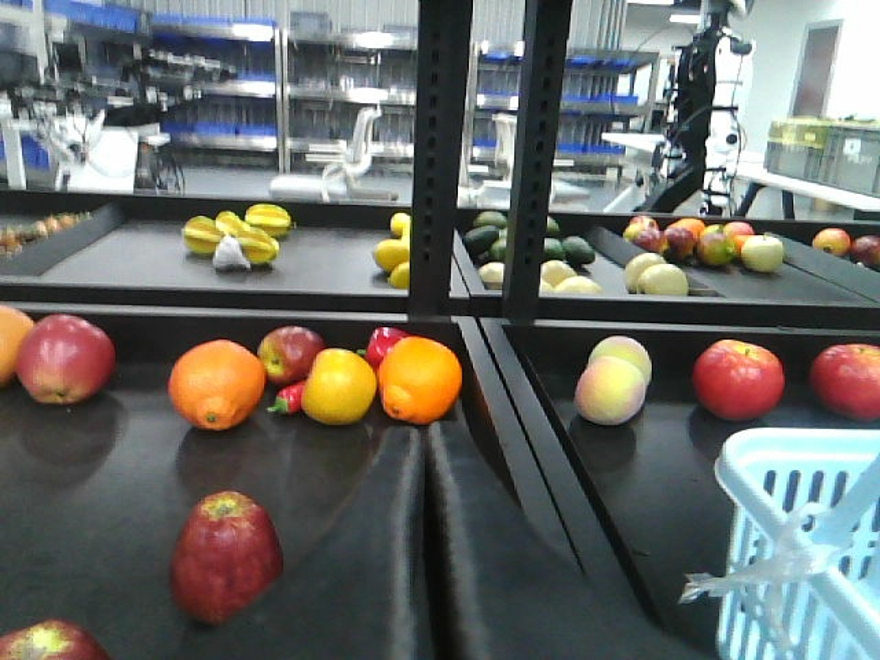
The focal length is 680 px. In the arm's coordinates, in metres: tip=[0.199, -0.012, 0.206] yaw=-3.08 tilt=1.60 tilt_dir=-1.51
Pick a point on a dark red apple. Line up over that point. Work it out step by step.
Dark red apple: at (224, 556)
Where the gripper would land: below the image
Offset right in the image: about -0.103 m
Offset up in the image: about 0.252 m
Image right, in the arm's axes = (cos(yaw), sin(yaw)) = (cos(-3.08), sin(-3.08)) = (-0.998, -0.062)
Image up, in the arm's axes = (-sin(yaw), cos(yaw)) = (0.062, -0.998)
Move = offset right * image right + offset up * image up = -0.103 * (-0.998, -0.062) + 0.252 * (0.062, -0.998) = (0.118, -0.245) m
Goal = tip + move = (0.199, -0.012) + (0.118, -0.245) = (0.317, -0.257) m
Distance to move = sqrt(0.118^2 + (-0.245)^2) = 0.272 m
Already lined up (within 0.02 m)? 0.272 >= 0.02, so no
